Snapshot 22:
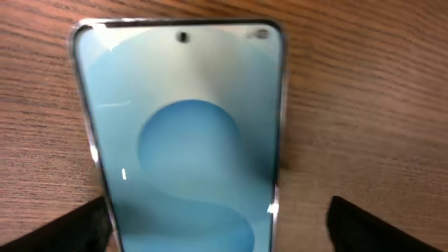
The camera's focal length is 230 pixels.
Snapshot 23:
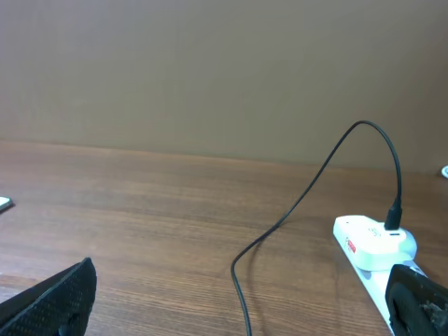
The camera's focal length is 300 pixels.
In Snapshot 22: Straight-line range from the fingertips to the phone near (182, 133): 3.6cm.
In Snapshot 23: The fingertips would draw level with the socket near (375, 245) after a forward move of 17.8cm.
